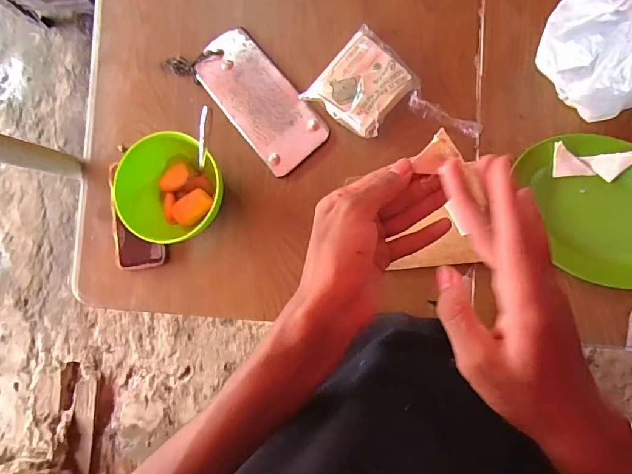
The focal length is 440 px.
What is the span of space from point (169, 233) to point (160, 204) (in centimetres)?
4.7

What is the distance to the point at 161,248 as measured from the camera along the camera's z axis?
0.68m

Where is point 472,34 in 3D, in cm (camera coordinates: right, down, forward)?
(22.1, -28.6, 62.4)

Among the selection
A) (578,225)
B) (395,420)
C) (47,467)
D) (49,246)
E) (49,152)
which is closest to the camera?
(395,420)

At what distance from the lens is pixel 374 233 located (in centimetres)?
29.2

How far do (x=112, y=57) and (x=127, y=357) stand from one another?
3.501ft

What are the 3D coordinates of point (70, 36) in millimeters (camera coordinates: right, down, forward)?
(-870, -708, 1561)

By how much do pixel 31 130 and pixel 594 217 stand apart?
1.73 meters

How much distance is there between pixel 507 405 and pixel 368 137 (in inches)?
17.49

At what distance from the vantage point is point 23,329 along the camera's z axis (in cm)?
153.5

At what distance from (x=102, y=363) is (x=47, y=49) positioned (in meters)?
1.12

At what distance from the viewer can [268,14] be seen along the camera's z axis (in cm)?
68.8

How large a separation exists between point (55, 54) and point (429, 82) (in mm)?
1489

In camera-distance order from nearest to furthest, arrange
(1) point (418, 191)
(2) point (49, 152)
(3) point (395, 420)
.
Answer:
(3) point (395, 420), (1) point (418, 191), (2) point (49, 152)

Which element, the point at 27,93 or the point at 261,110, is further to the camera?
the point at 27,93

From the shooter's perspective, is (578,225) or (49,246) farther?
(49,246)

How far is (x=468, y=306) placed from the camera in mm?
258

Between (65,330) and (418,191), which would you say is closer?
(418,191)

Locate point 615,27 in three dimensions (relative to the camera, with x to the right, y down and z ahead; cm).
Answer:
(32.9, -23.1, 48.5)

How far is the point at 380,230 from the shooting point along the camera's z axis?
335mm

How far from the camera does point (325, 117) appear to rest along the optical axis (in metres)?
0.65

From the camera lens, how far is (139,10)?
0.71 meters

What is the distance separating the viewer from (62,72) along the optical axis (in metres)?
1.55
